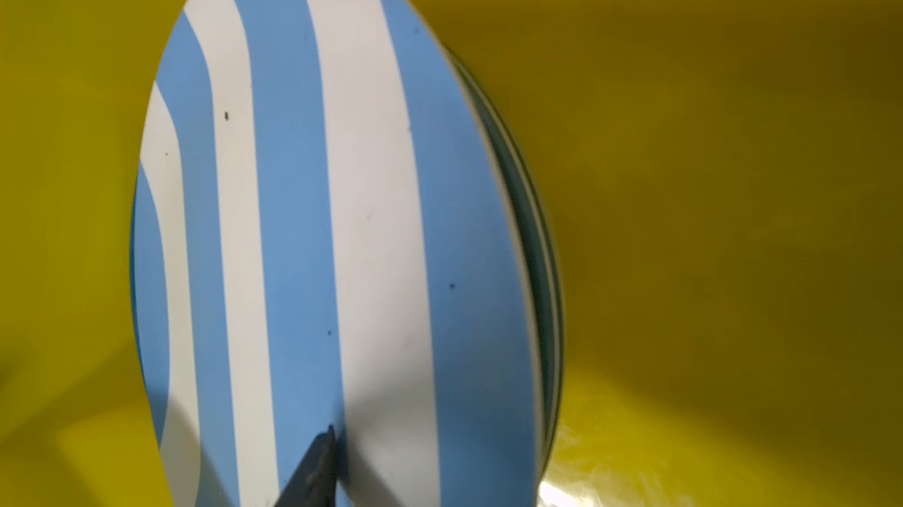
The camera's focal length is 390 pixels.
In a vertically flipped version of this photo, is the yellow plastic bin @ <711, 51> on the right or left?
(1) right (2) left
1
If you read the photo like a line of Hebrew text, does the yellow plastic bin @ <711, 51> come before or after the middle?
(1) after (2) before
2
